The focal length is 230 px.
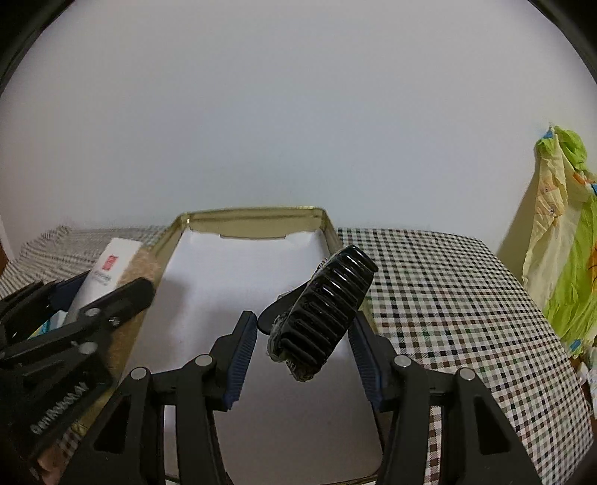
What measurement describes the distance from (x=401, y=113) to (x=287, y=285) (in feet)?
0.933

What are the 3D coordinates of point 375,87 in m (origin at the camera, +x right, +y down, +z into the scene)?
(0.104, -0.237, 0.241)

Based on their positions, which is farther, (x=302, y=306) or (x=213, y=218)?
(x=213, y=218)

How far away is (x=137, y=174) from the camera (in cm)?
32.5

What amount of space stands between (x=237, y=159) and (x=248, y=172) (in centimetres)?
2.8

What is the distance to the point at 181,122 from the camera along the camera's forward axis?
0.279 meters

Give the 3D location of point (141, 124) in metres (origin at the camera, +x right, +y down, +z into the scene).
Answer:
(-0.275, -0.231, 0.276)

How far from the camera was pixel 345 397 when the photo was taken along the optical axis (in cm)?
13.6

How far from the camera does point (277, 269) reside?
25.7 centimetres

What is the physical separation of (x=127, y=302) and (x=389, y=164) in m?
0.349

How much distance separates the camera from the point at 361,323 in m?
0.101

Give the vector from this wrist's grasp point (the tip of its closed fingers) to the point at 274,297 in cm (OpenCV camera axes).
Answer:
(-2.7, 0.2, 9.2)

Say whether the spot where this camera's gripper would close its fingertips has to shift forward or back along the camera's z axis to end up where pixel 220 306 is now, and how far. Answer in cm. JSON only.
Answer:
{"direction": "forward", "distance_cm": 7.8}

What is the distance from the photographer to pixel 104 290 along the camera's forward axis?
0.321ft

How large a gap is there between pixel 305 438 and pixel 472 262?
33.5 centimetres

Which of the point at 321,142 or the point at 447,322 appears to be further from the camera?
the point at 321,142

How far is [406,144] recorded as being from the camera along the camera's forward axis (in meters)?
0.285

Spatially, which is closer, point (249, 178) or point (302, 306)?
point (302, 306)

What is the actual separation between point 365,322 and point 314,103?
11.50 inches

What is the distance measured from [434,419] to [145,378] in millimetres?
180

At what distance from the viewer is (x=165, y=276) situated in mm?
234

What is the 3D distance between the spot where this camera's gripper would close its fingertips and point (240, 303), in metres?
0.102

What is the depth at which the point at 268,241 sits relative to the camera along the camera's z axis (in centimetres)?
30.4

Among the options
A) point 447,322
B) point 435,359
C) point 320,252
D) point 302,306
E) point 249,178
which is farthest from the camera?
point 249,178

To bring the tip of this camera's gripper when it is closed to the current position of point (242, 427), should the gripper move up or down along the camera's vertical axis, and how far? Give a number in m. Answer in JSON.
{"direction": "down", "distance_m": 0.073}

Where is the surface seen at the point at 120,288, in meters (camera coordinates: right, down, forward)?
(-0.095, 0.016, 0.094)

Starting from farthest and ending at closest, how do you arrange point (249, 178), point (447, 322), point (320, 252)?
point (249, 178), point (320, 252), point (447, 322)
